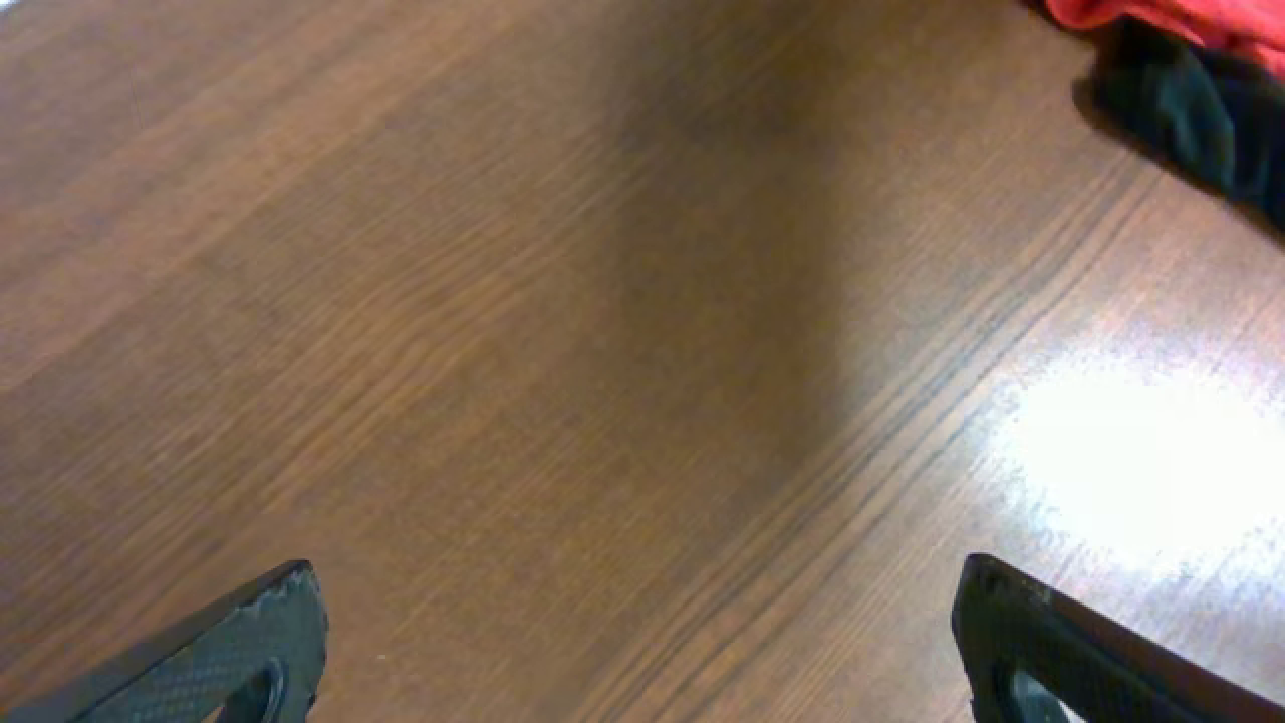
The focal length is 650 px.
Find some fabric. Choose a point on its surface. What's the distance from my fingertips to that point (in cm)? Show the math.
Where the fingertips would meet: at (637, 593), depth ~ 9.5 cm
Fabric: at (1185, 97), depth ~ 30.6 cm
Ahead = object depth - fingertip depth = 30.6 - 9.5 = 21.1 cm
Right of the fingertips ~ 25.8 cm
Down from the fingertips ~ -16.0 cm
Distance = sqrt(ahead**2 + right**2 + down**2) = sqrt(21.1**2 + 25.8**2 + (-16.0)**2) = 37.0 cm
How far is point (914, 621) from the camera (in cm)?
25.5
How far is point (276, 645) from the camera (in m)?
0.083
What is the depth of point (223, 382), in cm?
25.3
